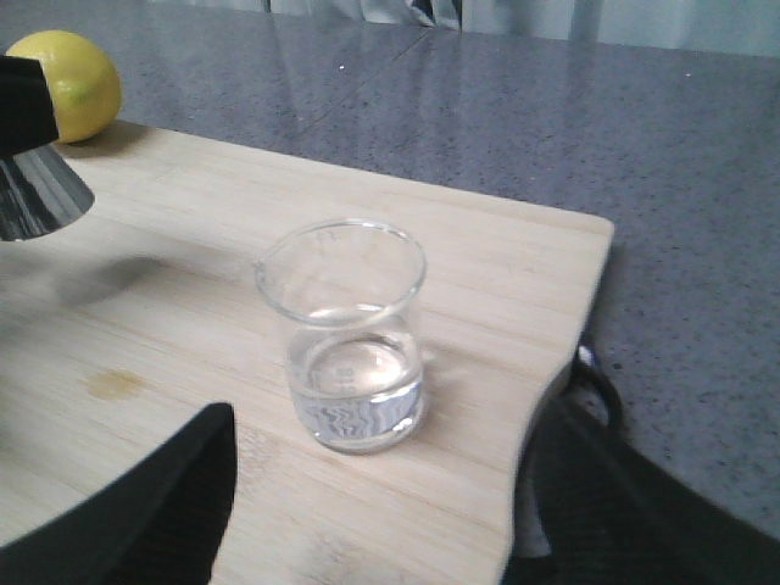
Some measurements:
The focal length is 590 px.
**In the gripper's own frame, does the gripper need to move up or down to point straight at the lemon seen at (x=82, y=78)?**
Go up.

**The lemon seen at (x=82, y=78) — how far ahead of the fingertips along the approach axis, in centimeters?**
Looks like 26.4 cm.

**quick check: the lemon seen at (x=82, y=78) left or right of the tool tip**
I'd say left.

